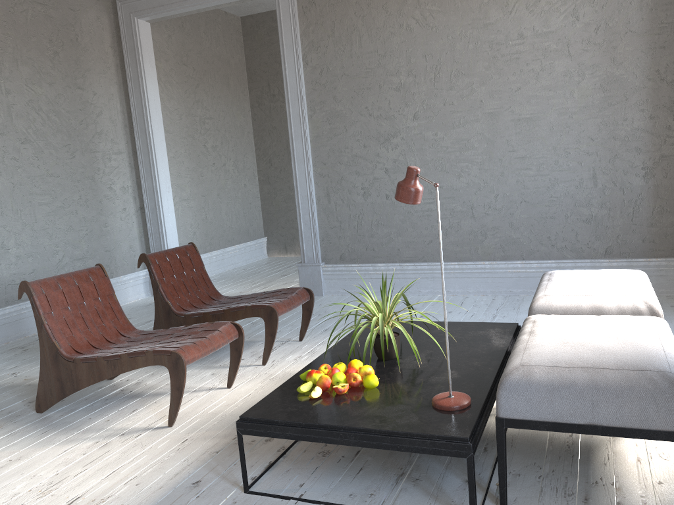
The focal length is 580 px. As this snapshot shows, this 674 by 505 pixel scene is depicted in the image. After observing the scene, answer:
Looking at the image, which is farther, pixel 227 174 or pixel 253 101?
pixel 253 101

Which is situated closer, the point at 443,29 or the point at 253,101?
the point at 443,29

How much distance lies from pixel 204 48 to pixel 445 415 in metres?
6.40

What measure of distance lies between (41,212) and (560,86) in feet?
14.3

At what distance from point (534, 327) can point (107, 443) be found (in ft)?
6.39

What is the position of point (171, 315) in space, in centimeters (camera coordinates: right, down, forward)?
(-123, 41, 375)

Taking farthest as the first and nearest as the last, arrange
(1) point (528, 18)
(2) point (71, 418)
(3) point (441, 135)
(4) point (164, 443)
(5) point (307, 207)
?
(5) point (307, 207)
(3) point (441, 135)
(1) point (528, 18)
(2) point (71, 418)
(4) point (164, 443)

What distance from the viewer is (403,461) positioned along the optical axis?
2253 millimetres

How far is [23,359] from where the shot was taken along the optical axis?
4.14 metres

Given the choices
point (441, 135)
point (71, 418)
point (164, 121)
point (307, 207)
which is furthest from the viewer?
point (164, 121)

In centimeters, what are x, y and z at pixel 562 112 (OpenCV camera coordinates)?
(153, -107, 444)

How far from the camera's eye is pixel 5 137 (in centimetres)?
469

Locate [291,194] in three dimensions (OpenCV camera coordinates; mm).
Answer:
(-978, -804, 8042)

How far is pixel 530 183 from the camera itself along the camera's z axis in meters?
4.61

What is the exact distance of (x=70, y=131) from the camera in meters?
5.27

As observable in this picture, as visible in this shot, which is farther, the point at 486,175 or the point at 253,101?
the point at 253,101

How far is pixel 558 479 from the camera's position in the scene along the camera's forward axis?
2040 mm

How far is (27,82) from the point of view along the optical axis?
4.88 meters

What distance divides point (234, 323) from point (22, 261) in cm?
271

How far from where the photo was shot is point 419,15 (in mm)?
4712

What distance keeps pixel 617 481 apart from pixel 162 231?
504 cm

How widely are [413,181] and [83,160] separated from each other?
442 centimetres

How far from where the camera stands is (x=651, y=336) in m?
2.05
